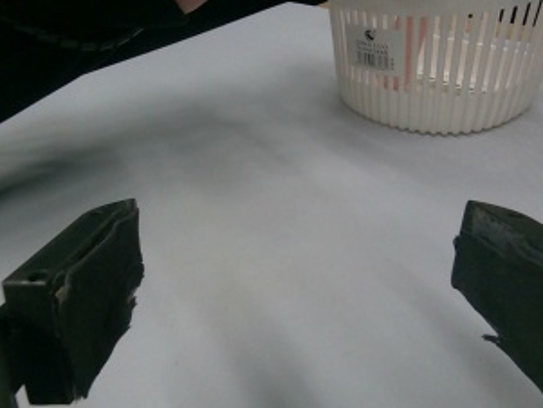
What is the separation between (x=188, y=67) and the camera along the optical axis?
473 mm

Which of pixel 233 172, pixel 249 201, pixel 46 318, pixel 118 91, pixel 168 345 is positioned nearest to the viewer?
pixel 46 318

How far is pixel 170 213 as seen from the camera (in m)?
0.260

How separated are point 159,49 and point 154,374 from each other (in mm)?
490

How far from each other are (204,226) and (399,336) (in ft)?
0.424

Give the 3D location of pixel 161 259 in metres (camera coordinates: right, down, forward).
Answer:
(-0.065, 0.032, 0.228)

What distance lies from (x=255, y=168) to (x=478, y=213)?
0.686ft

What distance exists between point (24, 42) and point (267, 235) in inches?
7.93

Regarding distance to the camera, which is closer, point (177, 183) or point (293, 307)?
point (293, 307)

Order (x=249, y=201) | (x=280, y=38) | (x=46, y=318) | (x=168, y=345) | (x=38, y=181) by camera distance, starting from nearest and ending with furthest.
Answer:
(x=46, y=318) < (x=168, y=345) < (x=249, y=201) < (x=38, y=181) < (x=280, y=38)

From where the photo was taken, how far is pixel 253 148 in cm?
30.5

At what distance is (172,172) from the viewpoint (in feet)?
0.977

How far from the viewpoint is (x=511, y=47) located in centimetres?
23.8

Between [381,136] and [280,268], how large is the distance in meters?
0.140

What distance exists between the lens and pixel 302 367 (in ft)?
0.546

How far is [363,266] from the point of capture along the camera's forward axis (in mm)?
202

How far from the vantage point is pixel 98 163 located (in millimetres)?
328

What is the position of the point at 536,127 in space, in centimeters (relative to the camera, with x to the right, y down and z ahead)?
(18.0, -5.2, 27.1)

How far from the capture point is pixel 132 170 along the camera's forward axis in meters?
0.310

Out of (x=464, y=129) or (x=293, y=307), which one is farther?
(x=464, y=129)

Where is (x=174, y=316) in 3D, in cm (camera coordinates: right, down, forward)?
(-4.9, 5.7, 19.6)

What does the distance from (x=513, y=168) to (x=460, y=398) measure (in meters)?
0.153

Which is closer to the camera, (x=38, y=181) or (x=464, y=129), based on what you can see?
(x=464, y=129)
